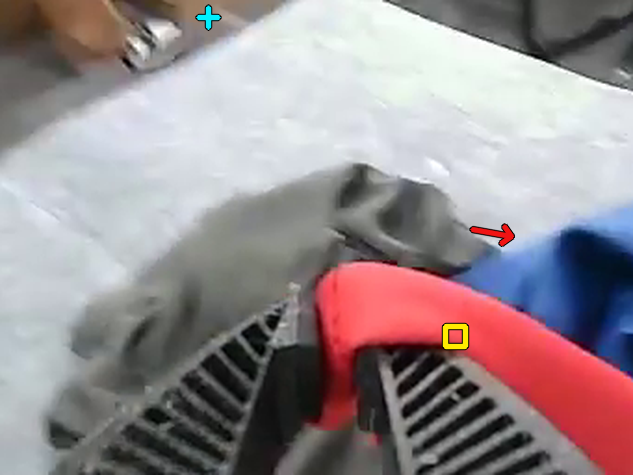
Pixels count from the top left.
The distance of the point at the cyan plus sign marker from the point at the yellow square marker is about 1.932 m.
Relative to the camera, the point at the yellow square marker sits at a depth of 0.122 m.
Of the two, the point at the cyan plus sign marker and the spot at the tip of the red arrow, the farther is the point at the cyan plus sign marker.
